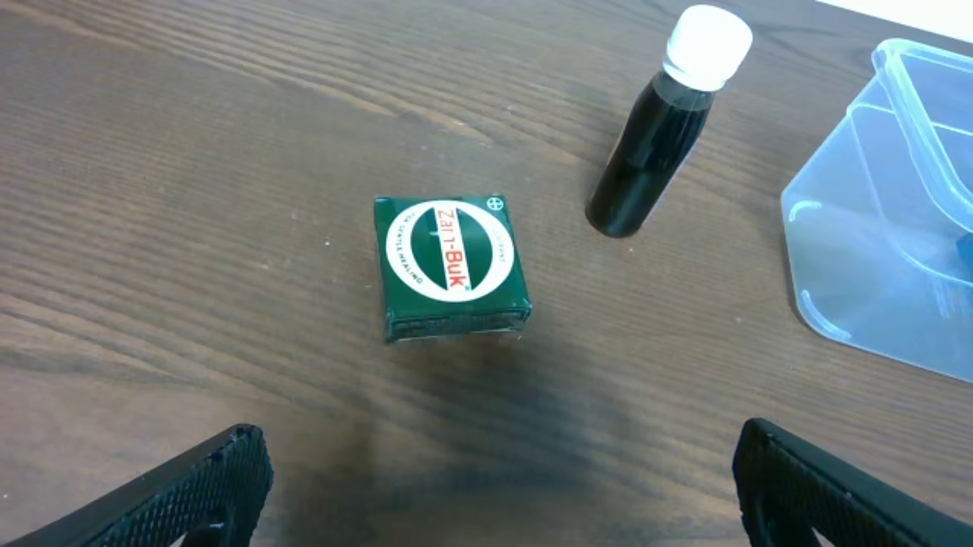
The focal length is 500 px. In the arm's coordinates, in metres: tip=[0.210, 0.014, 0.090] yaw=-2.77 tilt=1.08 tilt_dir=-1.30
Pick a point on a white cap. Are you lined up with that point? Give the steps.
White cap: at (710, 38)
Where the gripper would land if it went straight down: (434, 529)
Gap right in the picture ≈ 0.088 m
Gap up in the picture ≈ 0.161 m
Picture right, in the arm's axes = (cos(yaw), sin(yaw)) = (cos(-2.77), sin(-2.77)) = (-0.932, -0.363)
Picture up, in the arm's axes = (-sin(yaw), cos(yaw)) = (0.363, -0.932)
Move = gap right * picture right + gap up * picture up = 0.088 * (-0.932, -0.363) + 0.161 * (0.363, -0.932) = (-0.024, -0.182) m
New position = tip + move = (0.210, 0.014) + (-0.024, -0.182) = (0.186, -0.168) m
Distance to move = sqrt((-0.024)^2 + (-0.182)^2) = 0.184 m
Lined up (within 0.02 m)? 0.184 >= 0.02, so no
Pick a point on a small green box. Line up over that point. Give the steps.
Small green box: at (453, 286)
Where the gripper would land if it went straight down: (434, 529)
Gap right in the picture ≈ 0.000 m
Gap up in the picture ≈ 0.087 m
Picture right, in the arm's axes = (cos(yaw), sin(yaw)) = (cos(-2.77), sin(-2.77)) = (-0.932, -0.363)
Picture up, in the arm's axes = (-sin(yaw), cos(yaw)) = (0.363, -0.932)
Move = gap right * picture right + gap up * picture up = 0.000 * (-0.932, -0.363) + 0.087 * (0.363, -0.932) = (0.032, -0.081) m
New position = tip + move = (0.210, 0.014) + (0.032, -0.081) = (0.242, -0.067) m
Distance to move = sqrt(0.032^2 + (-0.081)^2) = 0.087 m
Lined up before moving (within 0.02 m)? 0.087 >= 0.02, so no
